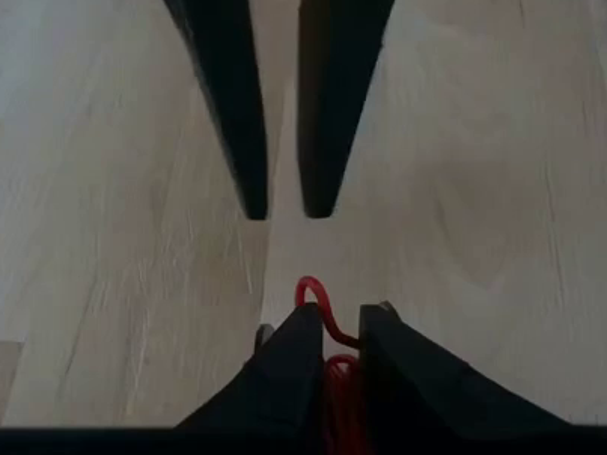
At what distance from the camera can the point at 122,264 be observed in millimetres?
187

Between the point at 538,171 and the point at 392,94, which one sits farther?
the point at 392,94

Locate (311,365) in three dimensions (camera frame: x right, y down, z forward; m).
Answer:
(0.001, 0.021, 0.075)

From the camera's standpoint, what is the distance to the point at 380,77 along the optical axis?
0.702 ft

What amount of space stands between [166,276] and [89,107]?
0.314 feet

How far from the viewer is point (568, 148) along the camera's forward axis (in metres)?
0.190

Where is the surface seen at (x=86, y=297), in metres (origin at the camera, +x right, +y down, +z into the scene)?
(-0.082, 0.027, 0.183)

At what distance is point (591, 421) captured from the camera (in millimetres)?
148

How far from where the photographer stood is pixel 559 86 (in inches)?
7.97

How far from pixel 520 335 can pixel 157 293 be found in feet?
0.422

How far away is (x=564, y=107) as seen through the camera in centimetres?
19.8

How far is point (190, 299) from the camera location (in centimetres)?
17.8

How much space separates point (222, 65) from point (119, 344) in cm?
12.1

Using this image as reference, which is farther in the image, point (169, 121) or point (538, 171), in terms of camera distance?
point (169, 121)

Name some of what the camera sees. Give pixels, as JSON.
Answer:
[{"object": "red cord", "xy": [330, 398]}]

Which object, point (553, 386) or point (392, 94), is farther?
point (392, 94)

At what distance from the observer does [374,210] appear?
18.6 cm

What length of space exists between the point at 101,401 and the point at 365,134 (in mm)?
142
